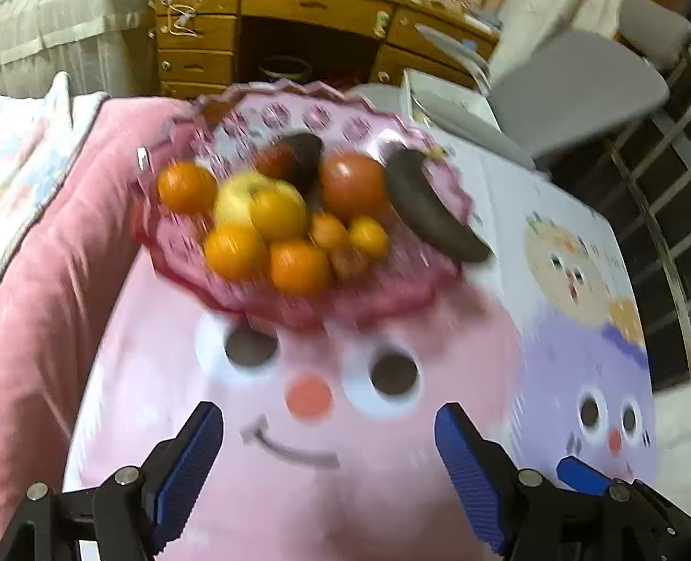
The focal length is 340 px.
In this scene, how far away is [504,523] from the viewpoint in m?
0.059

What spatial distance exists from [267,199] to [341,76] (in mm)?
1459

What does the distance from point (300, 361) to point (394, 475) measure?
0.113 metres

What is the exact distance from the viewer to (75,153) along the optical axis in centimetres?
45.2

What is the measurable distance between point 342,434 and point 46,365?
0.418m

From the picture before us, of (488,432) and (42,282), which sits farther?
(42,282)

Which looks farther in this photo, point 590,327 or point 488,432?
point 590,327

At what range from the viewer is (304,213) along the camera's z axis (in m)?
0.242

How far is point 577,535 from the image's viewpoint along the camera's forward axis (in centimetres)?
5.5

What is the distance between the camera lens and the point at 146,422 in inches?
7.75

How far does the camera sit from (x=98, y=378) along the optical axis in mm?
201

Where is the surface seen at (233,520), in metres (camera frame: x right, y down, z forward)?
(-0.074, 0.160, 0.179)

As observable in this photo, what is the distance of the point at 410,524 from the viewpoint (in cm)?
20.3

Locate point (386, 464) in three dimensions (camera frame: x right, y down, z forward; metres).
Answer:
(0.032, 0.133, 0.223)

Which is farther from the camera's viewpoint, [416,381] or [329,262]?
[416,381]

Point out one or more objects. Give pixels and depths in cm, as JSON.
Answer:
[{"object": "red tomato", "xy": [353, 184], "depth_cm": 26.9}, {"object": "yellow apple", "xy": [237, 202], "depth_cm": 23.2}, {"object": "dark banana", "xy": [430, 211], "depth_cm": 23.3}, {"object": "pink scalloped plate", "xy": [415, 297], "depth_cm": 21.9}]

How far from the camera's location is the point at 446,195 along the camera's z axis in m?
0.293

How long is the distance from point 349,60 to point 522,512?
164.8 centimetres
